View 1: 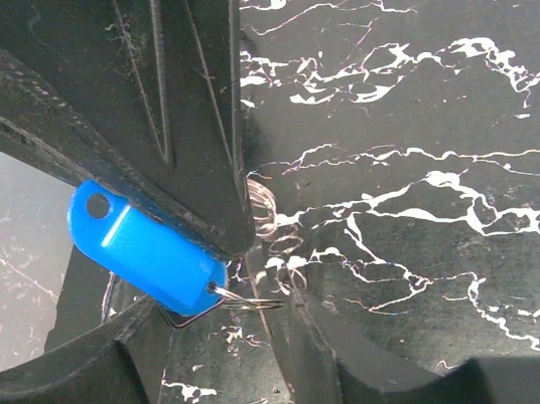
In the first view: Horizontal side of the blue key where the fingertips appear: right
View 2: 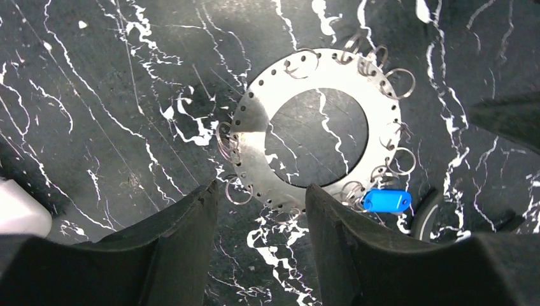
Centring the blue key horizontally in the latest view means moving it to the left.
